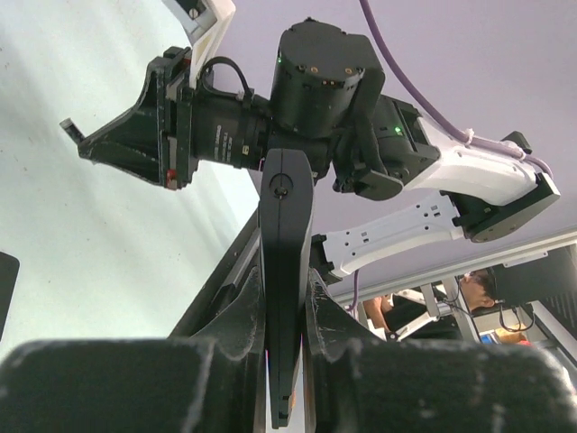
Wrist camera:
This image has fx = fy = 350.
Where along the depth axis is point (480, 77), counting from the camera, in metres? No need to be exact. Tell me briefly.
Maybe 0.71 m.
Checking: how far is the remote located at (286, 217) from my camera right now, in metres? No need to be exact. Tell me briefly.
0.09 m or so.
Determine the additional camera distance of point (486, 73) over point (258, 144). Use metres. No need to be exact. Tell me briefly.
Estimated 0.43 m.
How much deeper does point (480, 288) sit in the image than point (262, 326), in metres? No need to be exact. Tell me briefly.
Just about 0.95 m.
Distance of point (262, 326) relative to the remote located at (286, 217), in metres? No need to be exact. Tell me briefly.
My estimate is 0.03 m.
